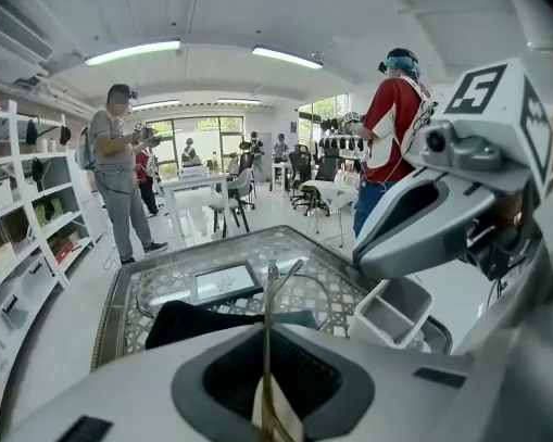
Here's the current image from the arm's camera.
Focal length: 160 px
Who's closer to the camera, the surface at (356,325) or the surface at (397,308)? Answer: the surface at (356,325)
What is the distance between the camera and the surface at (210,313) in centimeters? Round it. Answer: 23 centimetres
Work out how far the surface at (158,212) is from the camera's viewpoint. In centimeters, please. Round it. Answer: 304 centimetres
what depth is the surface at (217,289) at
In centimeters, please. Round it. Answer: 31 centimetres
